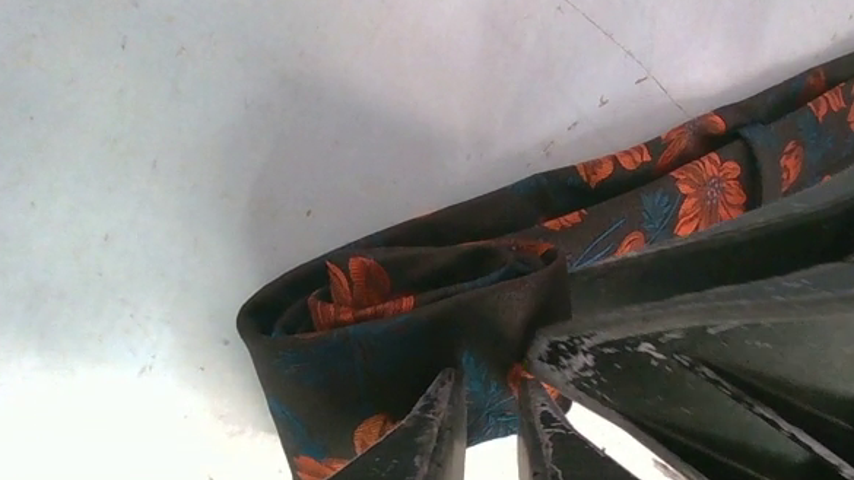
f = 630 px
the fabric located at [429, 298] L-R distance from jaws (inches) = 0.5 left
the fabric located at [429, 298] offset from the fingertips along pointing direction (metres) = 0.013
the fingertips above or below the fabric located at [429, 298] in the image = below
